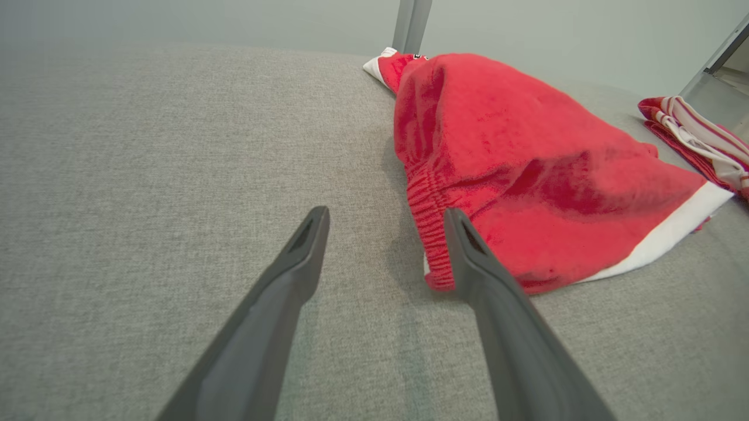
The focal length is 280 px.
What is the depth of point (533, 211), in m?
0.159
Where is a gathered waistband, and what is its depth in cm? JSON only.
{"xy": [430, 233], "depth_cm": 13.5}
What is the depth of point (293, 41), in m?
0.608
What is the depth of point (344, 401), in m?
0.114
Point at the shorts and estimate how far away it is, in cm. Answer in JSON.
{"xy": [526, 170], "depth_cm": 14.8}
